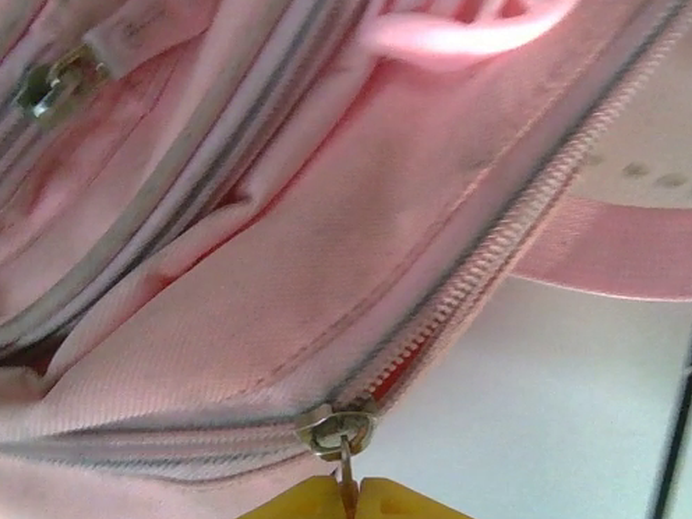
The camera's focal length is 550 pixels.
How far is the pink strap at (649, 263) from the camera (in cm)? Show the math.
Physical size ≈ 2.4 cm
Endpoints: (648, 298), (653, 208)
Apparent size = sqrt((653 - 648)^2 + (298 - 208)^2) = 90 px
Distance from the camera = focal length * physical size / apparent size = 550 * 2.4 / 90 = 14.7 cm
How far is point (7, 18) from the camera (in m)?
0.102
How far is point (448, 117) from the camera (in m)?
0.096
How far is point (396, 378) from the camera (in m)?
0.097
